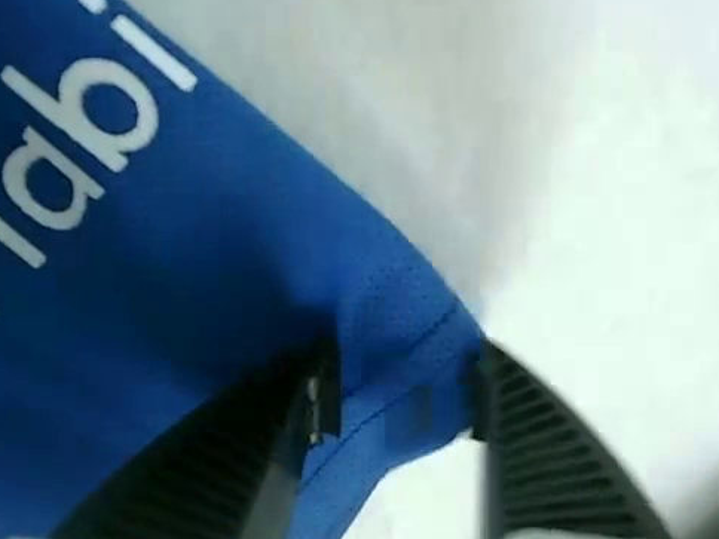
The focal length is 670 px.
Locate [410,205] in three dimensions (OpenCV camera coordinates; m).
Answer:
(0.010, -0.012, 0.124)

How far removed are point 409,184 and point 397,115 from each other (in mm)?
13

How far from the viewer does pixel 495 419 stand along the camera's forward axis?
0.340 ft

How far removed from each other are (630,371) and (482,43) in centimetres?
7.4

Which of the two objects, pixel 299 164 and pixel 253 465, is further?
pixel 299 164

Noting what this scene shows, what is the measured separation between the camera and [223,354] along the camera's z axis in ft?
0.437

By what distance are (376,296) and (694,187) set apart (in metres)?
0.060

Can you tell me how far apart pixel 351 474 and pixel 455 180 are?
2.65 inches

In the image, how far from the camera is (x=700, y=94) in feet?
0.364

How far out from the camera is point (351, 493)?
0.147m

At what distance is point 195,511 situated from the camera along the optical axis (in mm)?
88

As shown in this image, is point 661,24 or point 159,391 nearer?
point 661,24

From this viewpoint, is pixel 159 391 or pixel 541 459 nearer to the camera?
pixel 541 459

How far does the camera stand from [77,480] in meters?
0.143

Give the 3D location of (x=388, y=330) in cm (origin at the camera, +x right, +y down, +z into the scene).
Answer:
(0.6, 1.2, 12.9)

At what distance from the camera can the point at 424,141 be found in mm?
118

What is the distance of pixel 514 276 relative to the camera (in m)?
0.130

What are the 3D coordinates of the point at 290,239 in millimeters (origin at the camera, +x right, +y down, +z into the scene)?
(-13, -5, 122)

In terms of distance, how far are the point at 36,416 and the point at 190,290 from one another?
1.68 inches

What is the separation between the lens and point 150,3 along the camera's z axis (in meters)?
0.111

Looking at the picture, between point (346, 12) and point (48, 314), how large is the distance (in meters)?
0.078
